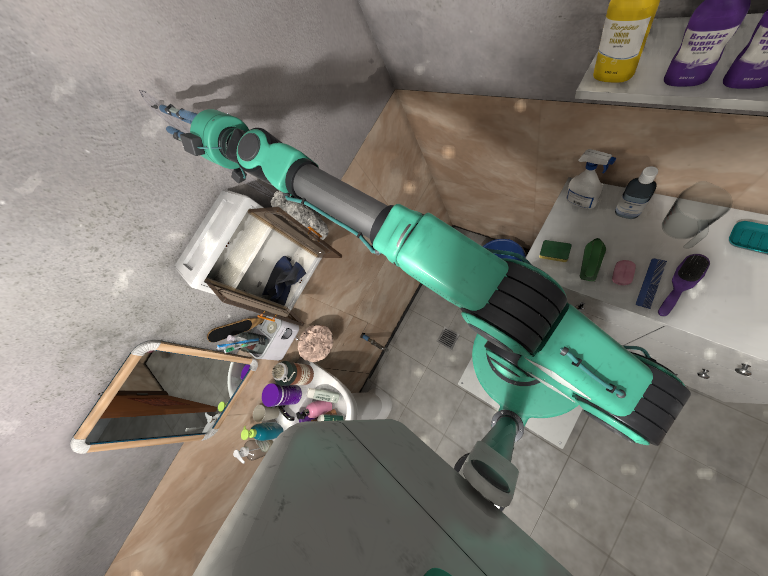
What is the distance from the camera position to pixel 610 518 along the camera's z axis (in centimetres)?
145.4

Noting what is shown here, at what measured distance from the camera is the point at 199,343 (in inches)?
40.25

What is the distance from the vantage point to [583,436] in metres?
1.591

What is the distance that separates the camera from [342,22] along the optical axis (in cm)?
96.4

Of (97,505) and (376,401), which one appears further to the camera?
(376,401)

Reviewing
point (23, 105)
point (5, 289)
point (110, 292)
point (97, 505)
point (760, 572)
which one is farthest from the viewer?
point (760, 572)

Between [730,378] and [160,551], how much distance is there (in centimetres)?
236.5

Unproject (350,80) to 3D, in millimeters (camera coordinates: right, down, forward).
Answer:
(-121, -751, 1074)

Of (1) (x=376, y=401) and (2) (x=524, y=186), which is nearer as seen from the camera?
(2) (x=524, y=186)

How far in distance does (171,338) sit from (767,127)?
67.28 inches

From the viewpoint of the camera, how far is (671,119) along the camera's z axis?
81.2 centimetres

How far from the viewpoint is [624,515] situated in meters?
1.438

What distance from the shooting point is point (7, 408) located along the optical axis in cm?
70.2

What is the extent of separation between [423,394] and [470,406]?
31.0cm

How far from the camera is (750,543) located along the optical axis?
1.260 m

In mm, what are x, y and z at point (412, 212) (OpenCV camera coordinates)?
(40, -107, 419)

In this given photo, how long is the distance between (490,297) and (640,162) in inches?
39.57

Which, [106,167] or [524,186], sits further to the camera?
[524,186]

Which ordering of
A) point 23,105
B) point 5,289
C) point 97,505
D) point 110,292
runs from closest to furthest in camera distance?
point 23,105, point 5,289, point 110,292, point 97,505

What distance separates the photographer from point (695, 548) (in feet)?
4.321

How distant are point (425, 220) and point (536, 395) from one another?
0.727m

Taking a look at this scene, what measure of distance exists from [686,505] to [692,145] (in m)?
1.588

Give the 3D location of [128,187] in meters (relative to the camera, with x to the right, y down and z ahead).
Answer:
(-0.615, -0.242, 0.714)
